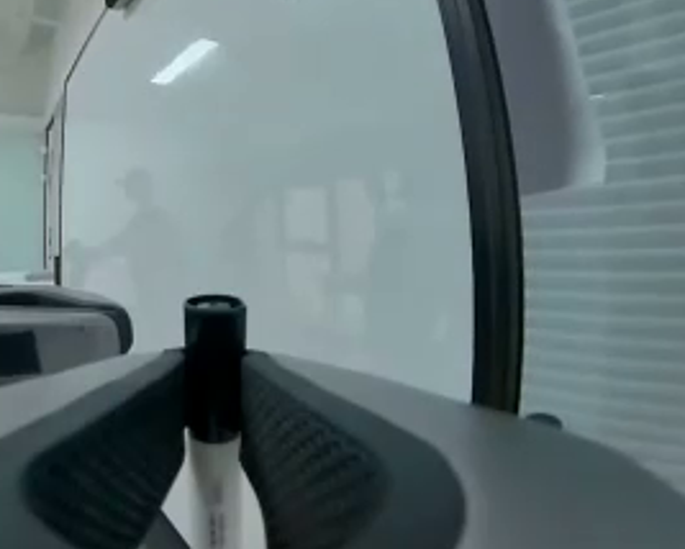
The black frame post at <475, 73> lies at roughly 17.2 centimetres from the camera.
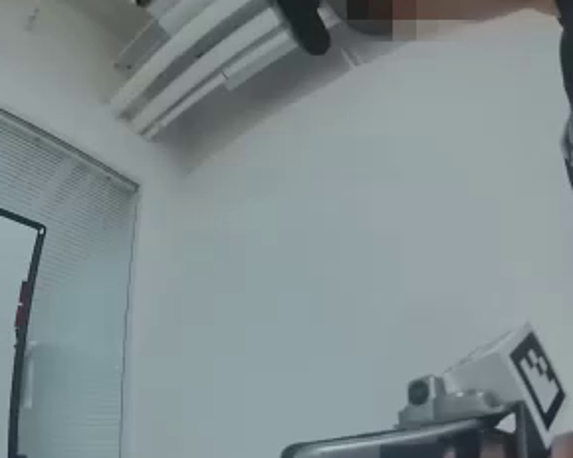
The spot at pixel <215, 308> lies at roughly 118.6 centimetres from the camera.
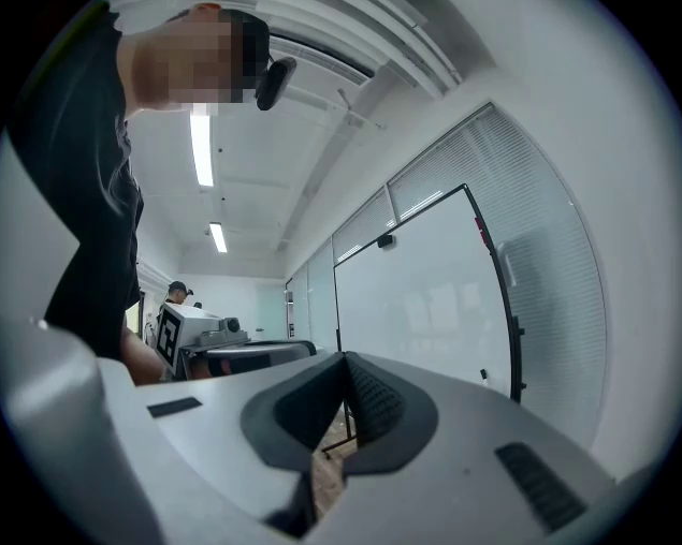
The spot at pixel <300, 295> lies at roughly 364.6 centimetres from the camera.
